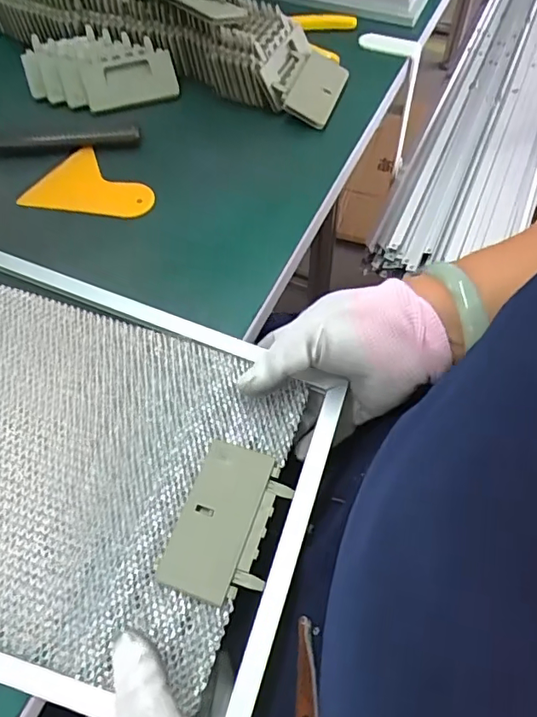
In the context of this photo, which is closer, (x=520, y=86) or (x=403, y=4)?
(x=403, y=4)

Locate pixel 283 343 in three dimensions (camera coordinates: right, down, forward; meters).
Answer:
(0.009, -0.009, 0.312)

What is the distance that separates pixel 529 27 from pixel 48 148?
73.5 cm

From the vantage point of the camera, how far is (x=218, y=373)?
0.346 m

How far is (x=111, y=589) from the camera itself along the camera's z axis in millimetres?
285

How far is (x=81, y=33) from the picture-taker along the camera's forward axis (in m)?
0.506

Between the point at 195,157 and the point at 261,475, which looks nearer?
the point at 261,475

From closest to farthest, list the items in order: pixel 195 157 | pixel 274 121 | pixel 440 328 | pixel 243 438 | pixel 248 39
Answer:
pixel 440 328 → pixel 243 438 → pixel 248 39 → pixel 274 121 → pixel 195 157

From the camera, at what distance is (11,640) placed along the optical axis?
27.0 centimetres

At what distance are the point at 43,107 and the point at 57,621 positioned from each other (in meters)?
0.472

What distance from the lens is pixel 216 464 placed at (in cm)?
31.3

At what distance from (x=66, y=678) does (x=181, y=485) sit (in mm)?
110

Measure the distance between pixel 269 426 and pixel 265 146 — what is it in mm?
326

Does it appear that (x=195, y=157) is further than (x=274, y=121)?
Yes

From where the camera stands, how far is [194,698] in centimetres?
25.5

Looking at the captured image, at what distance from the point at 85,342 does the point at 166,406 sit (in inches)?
2.95

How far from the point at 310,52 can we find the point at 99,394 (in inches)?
14.99

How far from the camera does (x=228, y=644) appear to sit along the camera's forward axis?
30.1cm

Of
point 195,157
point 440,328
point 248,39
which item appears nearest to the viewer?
point 440,328

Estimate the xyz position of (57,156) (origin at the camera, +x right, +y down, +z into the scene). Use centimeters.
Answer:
(-19.2, -18.3, 47.6)

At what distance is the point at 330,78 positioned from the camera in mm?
497

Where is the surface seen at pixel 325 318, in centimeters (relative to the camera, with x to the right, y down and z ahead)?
(3.3, -2.3, 30.0)

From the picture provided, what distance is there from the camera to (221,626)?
0.273 metres
